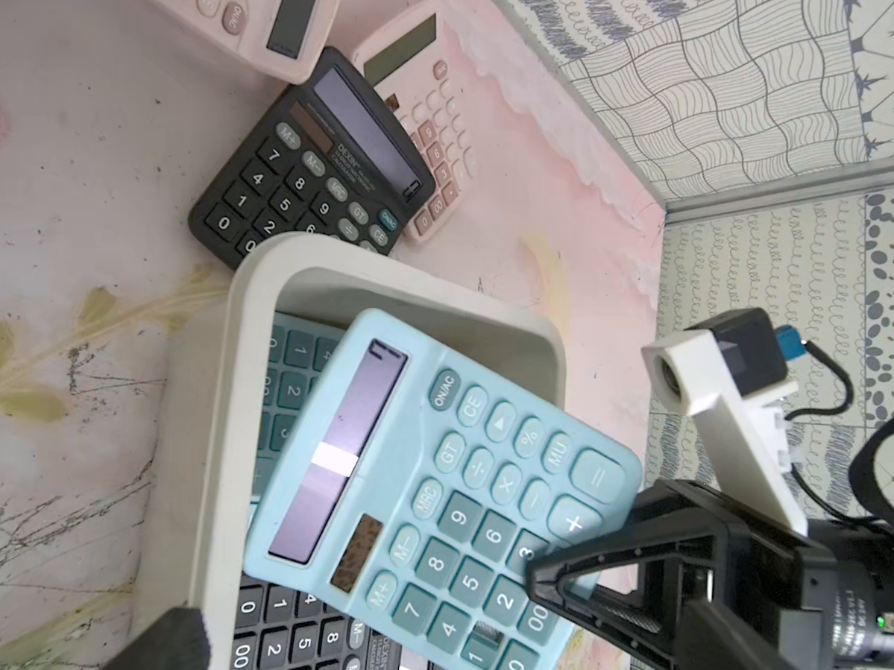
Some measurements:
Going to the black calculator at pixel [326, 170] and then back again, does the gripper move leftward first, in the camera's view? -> yes
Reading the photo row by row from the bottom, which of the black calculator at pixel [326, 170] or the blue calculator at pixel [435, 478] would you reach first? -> the blue calculator
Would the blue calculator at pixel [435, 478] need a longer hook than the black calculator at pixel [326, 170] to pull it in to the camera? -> no
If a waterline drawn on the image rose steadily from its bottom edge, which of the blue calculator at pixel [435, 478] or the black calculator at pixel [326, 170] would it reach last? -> the black calculator
